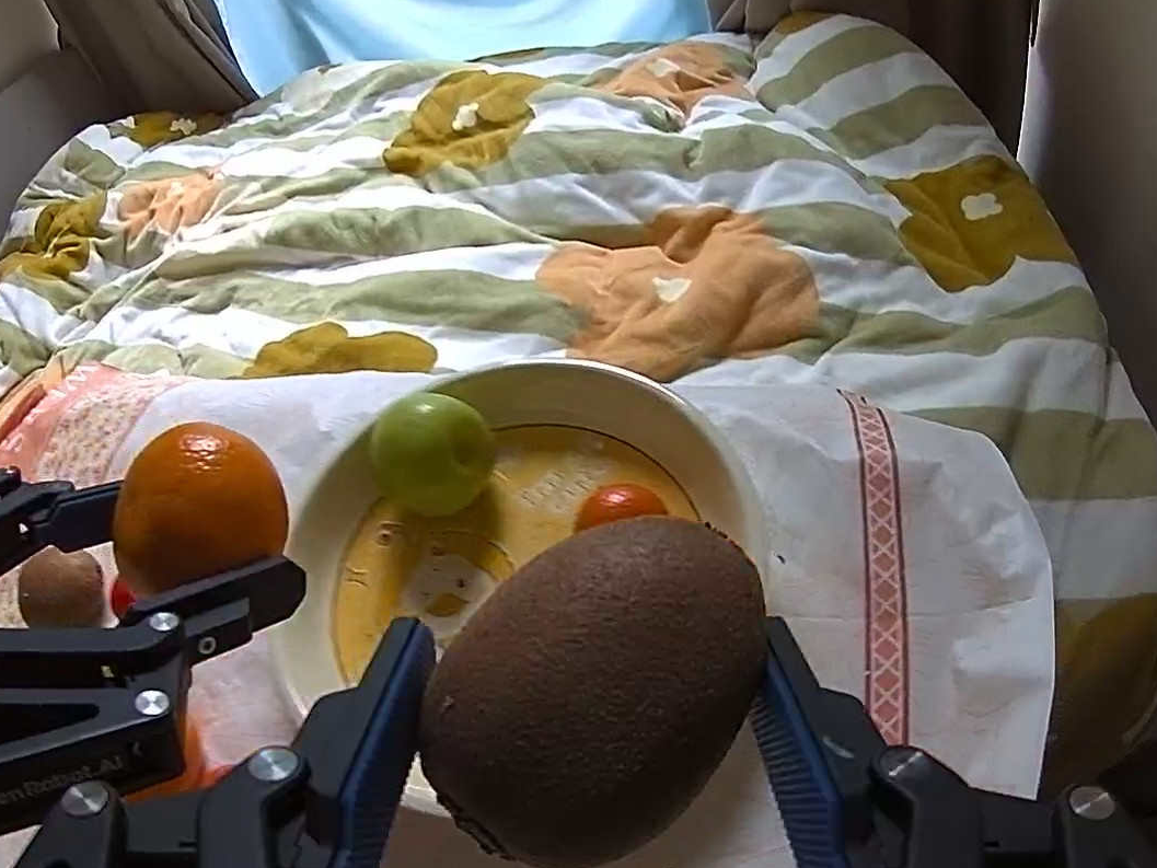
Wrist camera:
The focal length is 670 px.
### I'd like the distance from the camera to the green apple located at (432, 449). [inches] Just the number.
10.5

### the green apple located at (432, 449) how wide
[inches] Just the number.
2.1

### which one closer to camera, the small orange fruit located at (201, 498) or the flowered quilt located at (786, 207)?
small orange fruit

